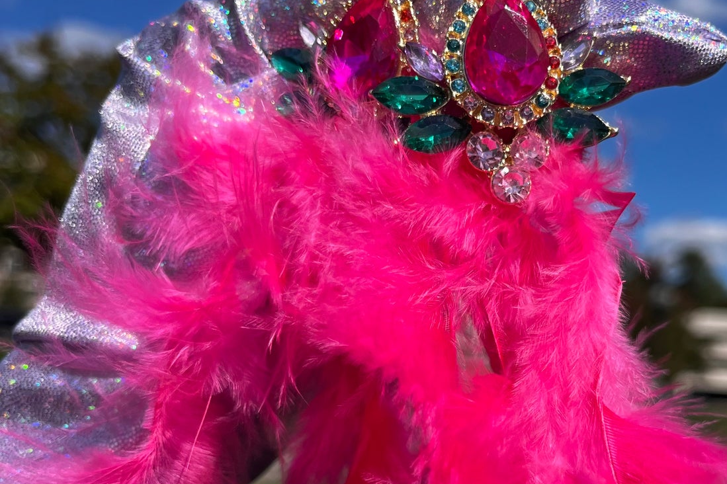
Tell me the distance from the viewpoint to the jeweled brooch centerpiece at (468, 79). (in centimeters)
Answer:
17.9 centimeters.
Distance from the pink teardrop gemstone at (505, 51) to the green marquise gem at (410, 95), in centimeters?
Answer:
1.6 centimeters.
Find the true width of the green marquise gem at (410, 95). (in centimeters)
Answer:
0.6 centimeters.
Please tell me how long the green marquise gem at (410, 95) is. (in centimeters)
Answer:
1.2 centimeters.
